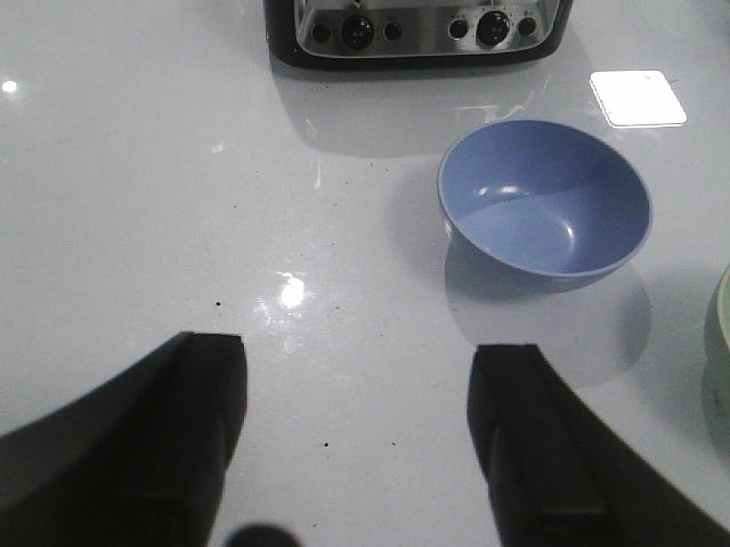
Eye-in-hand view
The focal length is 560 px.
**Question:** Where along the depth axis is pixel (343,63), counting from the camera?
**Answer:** 0.487 m.

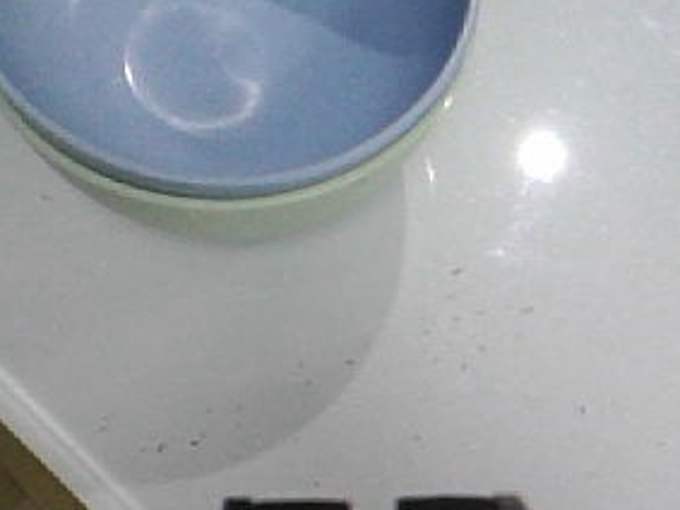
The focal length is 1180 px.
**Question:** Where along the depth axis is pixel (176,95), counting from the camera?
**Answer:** 0.355 m.

